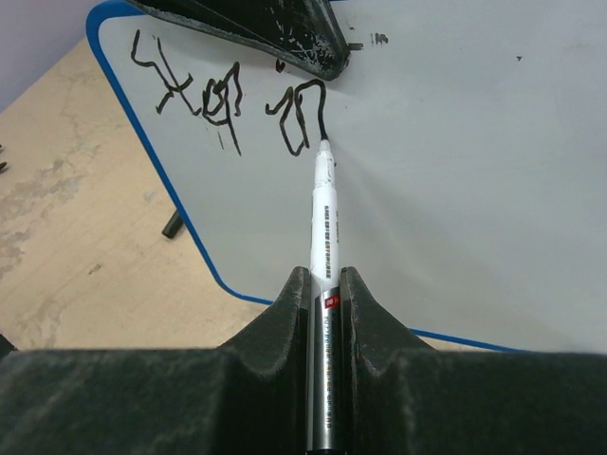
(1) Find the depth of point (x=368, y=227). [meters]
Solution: ~0.215 m
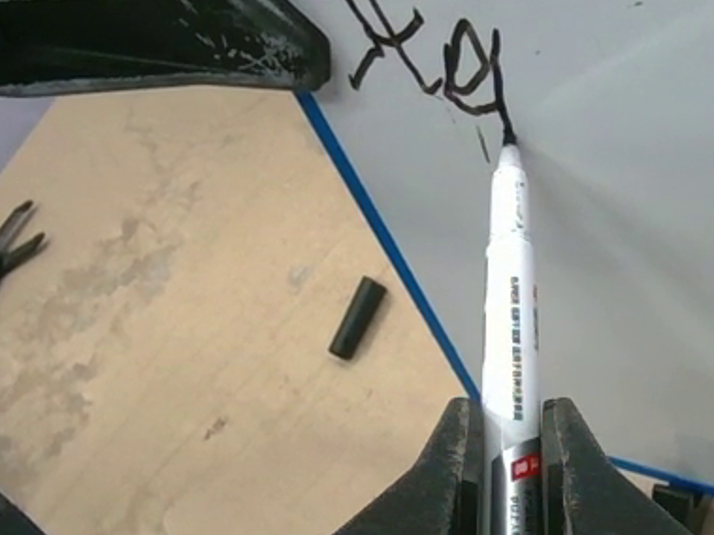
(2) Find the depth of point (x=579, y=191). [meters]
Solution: ~0.181 m
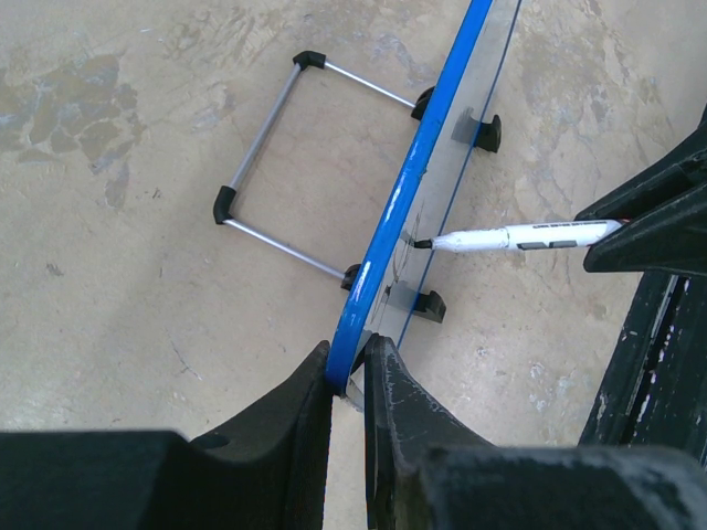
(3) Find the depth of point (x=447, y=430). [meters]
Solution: ~0.079 m
